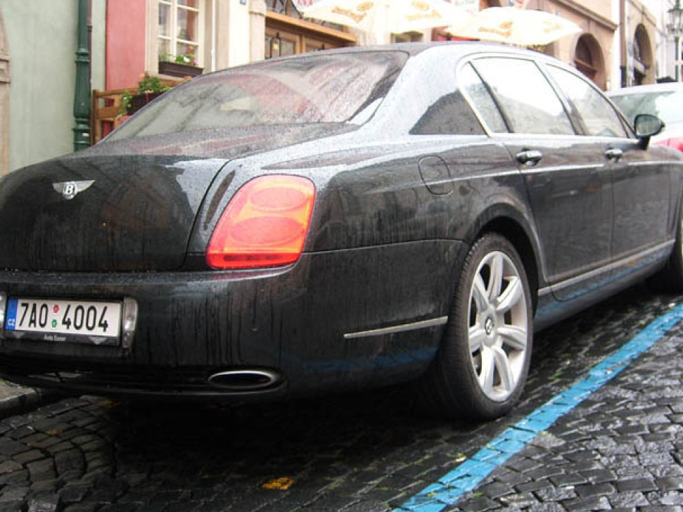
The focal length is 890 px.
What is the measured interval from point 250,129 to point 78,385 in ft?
3.70

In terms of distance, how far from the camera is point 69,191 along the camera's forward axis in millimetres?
2932

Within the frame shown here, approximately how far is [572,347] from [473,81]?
1.68 meters

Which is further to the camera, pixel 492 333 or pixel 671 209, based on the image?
pixel 671 209

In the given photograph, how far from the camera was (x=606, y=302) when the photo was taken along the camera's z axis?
6.08 meters

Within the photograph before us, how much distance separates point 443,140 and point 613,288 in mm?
1793

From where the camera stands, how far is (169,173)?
283 cm

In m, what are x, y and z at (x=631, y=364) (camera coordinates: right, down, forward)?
(1.43, 0.53, 4.39)

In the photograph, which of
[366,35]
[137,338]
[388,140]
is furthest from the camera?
[366,35]

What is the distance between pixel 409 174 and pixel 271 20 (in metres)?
9.54

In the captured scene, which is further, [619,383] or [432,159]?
[619,383]

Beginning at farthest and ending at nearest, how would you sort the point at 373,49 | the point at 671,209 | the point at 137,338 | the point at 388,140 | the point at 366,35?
1. the point at 366,35
2. the point at 671,209
3. the point at 373,49
4. the point at 388,140
5. the point at 137,338

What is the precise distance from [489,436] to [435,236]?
81cm

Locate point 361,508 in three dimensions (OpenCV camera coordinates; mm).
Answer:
(61, 781, 2751)

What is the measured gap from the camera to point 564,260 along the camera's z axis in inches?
162

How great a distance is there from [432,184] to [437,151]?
0.60 feet

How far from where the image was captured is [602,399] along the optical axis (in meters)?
3.82

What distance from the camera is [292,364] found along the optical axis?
2.70 metres

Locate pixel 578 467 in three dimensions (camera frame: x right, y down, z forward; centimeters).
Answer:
(80, 72, 302)

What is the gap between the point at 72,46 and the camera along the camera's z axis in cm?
909

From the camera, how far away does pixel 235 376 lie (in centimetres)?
268

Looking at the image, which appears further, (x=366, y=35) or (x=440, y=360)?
(x=366, y=35)

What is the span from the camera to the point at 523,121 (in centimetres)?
417
